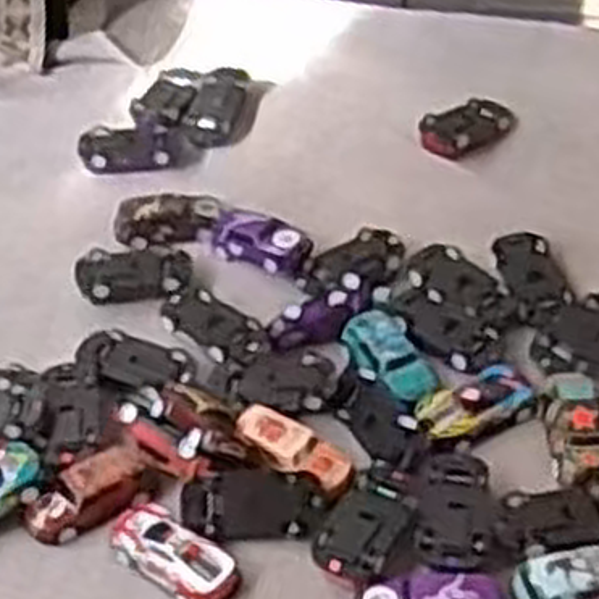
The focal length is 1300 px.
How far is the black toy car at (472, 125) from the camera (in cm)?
81.8
